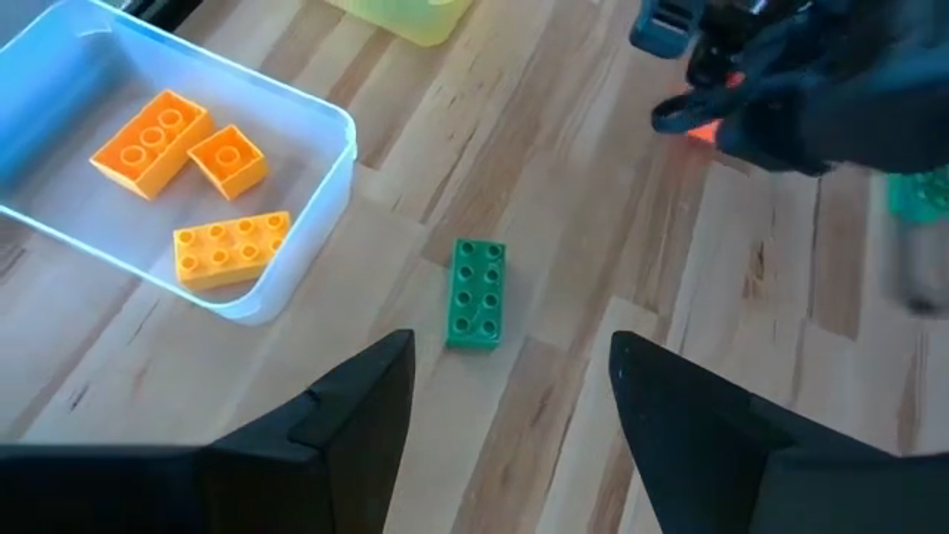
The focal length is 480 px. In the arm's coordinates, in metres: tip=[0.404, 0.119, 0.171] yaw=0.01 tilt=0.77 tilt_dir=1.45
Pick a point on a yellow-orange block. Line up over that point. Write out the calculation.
Yellow-orange block: pixel (143, 156)
Going straight down, the gripper lands at: (457, 432)
Gap right in the image: about -0.193 m
Gap up in the image: about 0.149 m
Image right, in the arm's axes = (cos(yaw), sin(yaw)) = (cos(0.01), sin(0.01)) = (1.000, 0.010)
Image up, in the arm's axes = (-sin(yaw), cos(yaw)) = (-0.010, 1.000)
Move = gap right * image right + gap up * image up = -0.193 * (1.000, 0.010) + 0.149 * (-0.010, 1.000) = (-0.194, 0.147) m
Target = tip + move = (0.404, 0.119) + (-0.194, 0.147) = (0.210, 0.266) m
Distance to move = sqrt((-0.194)^2 + 0.147^2) = 0.243 m
Lined up before the move (within 0.02 m)? 0.243 >= 0.02, so no
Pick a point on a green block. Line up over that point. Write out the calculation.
Green block: pixel (476, 304)
Going straight down, the gripper lands at: (457, 432)
Gap right in the image: about 0.009 m
Gap up in the image: about 0.070 m
Image right, in the arm's axes = (cos(yaw), sin(yaw)) = (cos(0.01), sin(0.01)) = (1.000, 0.010)
Image up, in the arm's axes = (-sin(yaw), cos(yaw)) = (-0.010, 1.000)
Move = gap right * image right + gap up * image up = 0.009 * (1.000, 0.010) + 0.070 * (-0.010, 1.000) = (0.008, 0.070) m
Target = tip + move = (0.404, 0.119) + (0.008, 0.070) = (0.412, 0.189) m
Distance to move = sqrt(0.008^2 + 0.070^2) = 0.070 m
Lined up before the move (within 0.02 m)? 0.070 >= 0.02, so no
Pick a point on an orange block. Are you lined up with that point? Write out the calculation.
Orange block: pixel (229, 157)
Going straight down, the gripper lands at: (457, 432)
Gap right in the image: about -0.147 m
Gap up in the image: about 0.156 m
Image right, in the arm's axes = (cos(yaw), sin(yaw)) = (cos(0.01), sin(0.01)) = (1.000, 0.010)
Image up, in the arm's axes = (-sin(yaw), cos(yaw)) = (-0.010, 1.000)
Move = gap right * image right + gap up * image up = -0.147 * (1.000, 0.010) + 0.156 * (-0.010, 1.000) = (-0.149, 0.155) m
Target = tip + move = (0.404, 0.119) + (-0.149, 0.155) = (0.255, 0.274) m
Distance to move = sqrt((-0.149)^2 + 0.155^2) = 0.215 m
Lined up (within 0.02 m)? 0.215 >= 0.02, so no
